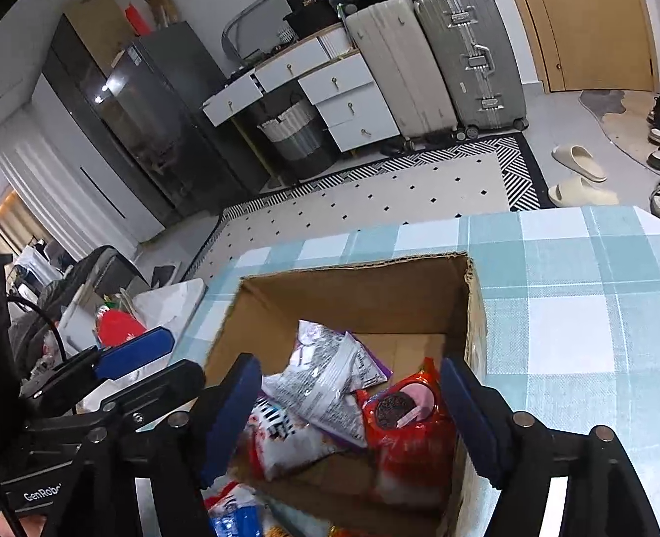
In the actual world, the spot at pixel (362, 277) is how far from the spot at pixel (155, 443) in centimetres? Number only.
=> 18.7
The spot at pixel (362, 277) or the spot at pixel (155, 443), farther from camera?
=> spot at pixel (362, 277)
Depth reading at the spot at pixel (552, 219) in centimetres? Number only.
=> 28.8
